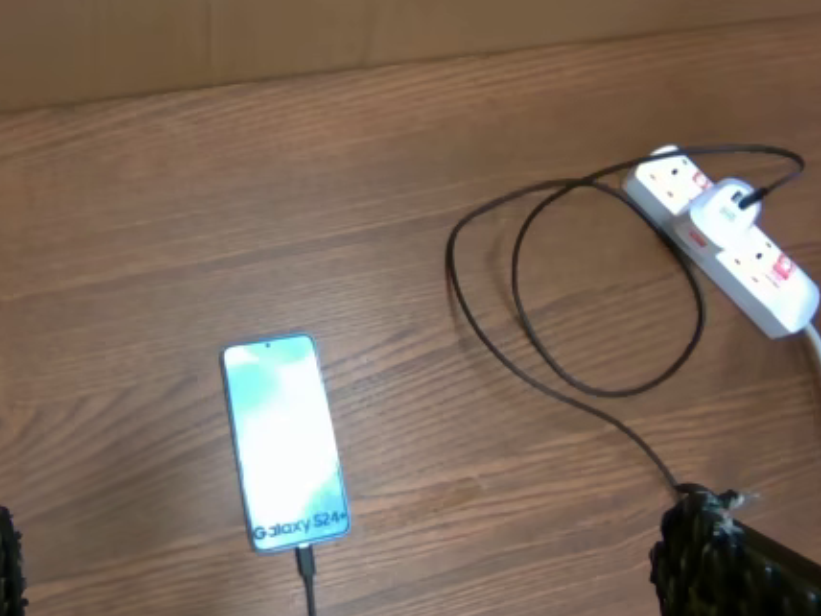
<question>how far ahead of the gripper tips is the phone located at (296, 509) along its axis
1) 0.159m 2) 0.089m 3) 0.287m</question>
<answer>3</answer>
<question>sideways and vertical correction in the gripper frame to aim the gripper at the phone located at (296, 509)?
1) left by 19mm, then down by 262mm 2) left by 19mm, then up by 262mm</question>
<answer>1</answer>
